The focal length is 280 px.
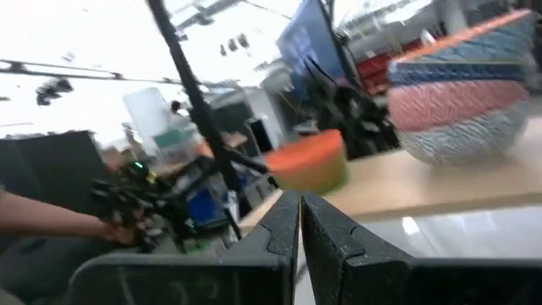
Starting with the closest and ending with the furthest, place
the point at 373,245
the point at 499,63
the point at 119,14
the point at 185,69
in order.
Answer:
the point at 373,245, the point at 499,63, the point at 185,69, the point at 119,14

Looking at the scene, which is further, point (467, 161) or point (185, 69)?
point (185, 69)

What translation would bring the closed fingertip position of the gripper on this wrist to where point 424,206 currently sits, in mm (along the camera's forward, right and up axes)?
(148, 131, -31)

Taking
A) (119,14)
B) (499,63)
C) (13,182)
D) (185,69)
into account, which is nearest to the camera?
(499,63)

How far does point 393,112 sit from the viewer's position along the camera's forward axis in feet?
1.025

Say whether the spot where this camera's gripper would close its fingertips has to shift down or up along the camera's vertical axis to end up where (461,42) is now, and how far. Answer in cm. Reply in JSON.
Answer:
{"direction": "up", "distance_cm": 11.9}

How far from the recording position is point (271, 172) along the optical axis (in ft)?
1.326

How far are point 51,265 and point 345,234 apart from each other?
6.015ft

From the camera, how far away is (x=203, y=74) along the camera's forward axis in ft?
13.281

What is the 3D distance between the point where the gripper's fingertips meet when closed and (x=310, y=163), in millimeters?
268

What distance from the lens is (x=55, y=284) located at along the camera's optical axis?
1347 mm

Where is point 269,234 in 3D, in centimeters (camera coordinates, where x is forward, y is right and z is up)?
(6.8, -0.1, -2.0)

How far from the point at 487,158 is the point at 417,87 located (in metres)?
0.103

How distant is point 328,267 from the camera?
0.067 metres

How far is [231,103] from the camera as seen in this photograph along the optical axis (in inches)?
160.65

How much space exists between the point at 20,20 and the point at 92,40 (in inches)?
26.08

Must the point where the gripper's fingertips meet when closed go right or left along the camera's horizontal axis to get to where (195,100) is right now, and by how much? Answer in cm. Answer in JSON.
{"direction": "left", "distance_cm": 24.1}

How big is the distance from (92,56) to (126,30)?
0.548 m

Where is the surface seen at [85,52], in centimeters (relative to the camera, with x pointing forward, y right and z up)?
(343.2, -241.2, 129.0)

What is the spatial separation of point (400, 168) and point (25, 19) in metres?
4.033

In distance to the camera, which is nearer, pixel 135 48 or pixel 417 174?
pixel 417 174

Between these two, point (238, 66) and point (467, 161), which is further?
point (238, 66)

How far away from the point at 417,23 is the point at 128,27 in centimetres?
380.5

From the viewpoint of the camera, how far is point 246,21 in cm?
387.3

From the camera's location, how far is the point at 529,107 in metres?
0.281

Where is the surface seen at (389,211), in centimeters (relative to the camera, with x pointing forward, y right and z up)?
(27.5, 11.6, -5.8)

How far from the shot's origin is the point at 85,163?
203.2 cm
